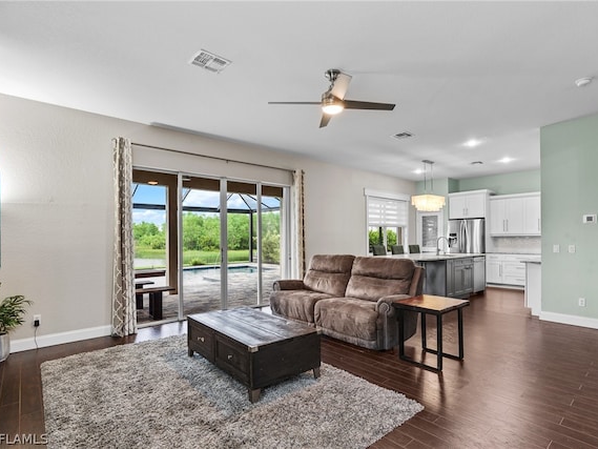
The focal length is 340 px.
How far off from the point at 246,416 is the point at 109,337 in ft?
9.52

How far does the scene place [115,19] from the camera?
2549 mm

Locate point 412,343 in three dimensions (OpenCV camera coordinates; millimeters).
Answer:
(1353, 1412, 3957)

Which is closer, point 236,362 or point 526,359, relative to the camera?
point 236,362

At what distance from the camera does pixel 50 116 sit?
4.15 metres

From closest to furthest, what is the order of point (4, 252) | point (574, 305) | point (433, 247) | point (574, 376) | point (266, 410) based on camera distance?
point (266, 410) < point (574, 376) < point (4, 252) < point (574, 305) < point (433, 247)

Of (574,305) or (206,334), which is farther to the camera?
(574,305)

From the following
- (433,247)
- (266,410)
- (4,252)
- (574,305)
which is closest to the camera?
(266,410)

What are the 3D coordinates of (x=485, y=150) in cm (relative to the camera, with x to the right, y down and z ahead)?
(351, -139, 623)

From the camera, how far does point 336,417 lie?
2311 millimetres

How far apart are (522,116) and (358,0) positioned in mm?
3388

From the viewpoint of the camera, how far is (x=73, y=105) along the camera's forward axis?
4181 mm

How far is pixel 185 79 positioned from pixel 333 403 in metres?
3.31

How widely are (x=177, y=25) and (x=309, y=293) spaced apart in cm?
338

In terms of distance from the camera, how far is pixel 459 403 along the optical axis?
8.24ft

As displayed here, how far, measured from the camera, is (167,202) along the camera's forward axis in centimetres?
615

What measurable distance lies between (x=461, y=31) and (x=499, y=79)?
1.13 meters

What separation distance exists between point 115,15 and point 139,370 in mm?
2986

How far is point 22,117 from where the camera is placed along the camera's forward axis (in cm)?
397

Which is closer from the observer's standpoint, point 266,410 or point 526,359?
point 266,410

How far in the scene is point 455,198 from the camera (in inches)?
350

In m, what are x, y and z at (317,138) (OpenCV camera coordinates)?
(0.32, -1.42, 5.54)

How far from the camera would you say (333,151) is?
643 centimetres
